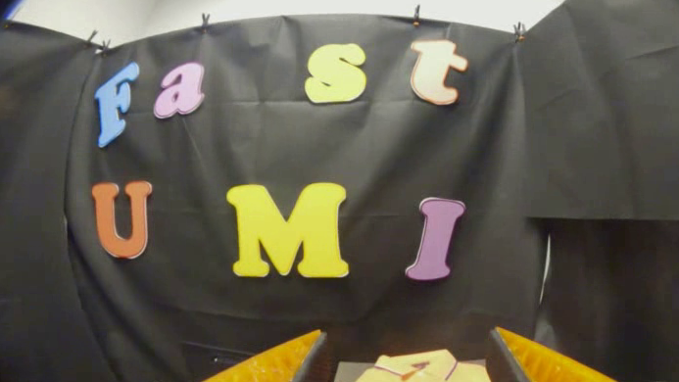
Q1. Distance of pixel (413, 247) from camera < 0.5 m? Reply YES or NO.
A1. NO

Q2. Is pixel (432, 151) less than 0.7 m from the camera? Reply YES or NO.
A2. NO

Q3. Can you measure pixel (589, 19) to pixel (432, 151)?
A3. 0.650 m

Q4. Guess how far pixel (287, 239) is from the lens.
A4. 0.911 m

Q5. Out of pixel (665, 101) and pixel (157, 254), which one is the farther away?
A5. pixel (157, 254)

